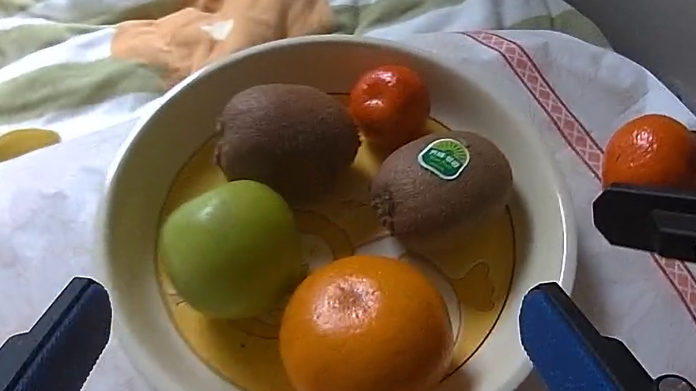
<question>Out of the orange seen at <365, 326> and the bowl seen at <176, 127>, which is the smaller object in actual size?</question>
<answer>the orange</answer>
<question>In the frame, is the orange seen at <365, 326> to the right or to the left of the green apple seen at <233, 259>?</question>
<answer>right</answer>
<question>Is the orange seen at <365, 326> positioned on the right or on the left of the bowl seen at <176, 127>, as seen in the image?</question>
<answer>right</answer>
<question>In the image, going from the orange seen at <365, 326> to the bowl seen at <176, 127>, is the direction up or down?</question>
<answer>up</answer>
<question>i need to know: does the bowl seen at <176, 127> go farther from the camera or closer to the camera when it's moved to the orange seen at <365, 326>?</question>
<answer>closer</answer>
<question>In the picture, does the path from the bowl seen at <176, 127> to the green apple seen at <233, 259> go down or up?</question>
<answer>down</answer>
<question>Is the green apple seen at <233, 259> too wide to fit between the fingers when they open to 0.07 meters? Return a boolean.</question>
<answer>false</answer>
